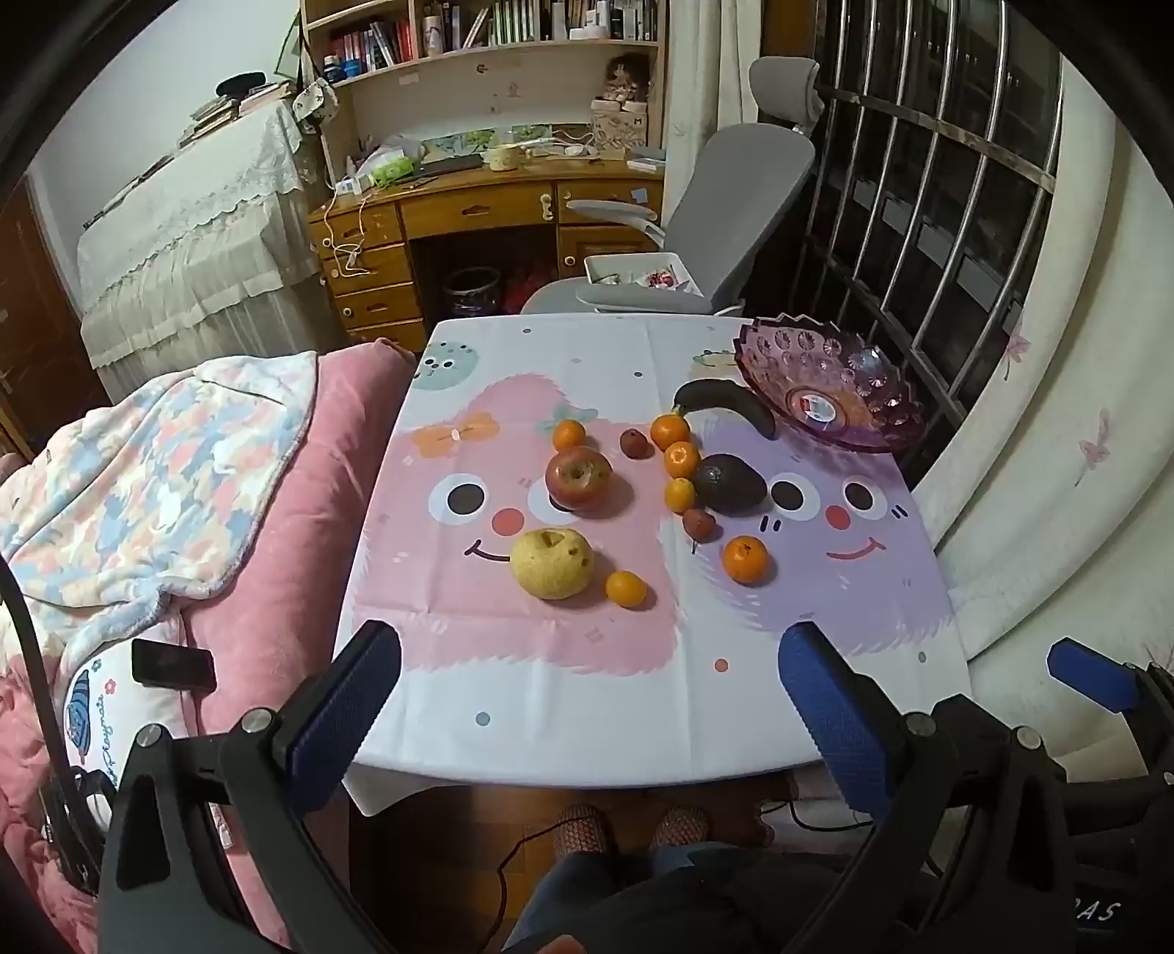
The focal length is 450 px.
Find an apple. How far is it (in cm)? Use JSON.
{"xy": [577, 475], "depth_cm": 44.5}
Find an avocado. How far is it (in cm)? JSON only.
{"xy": [727, 485], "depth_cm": 43.9}
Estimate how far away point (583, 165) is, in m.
1.155
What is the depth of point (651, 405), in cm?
56.9
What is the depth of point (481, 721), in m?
0.350
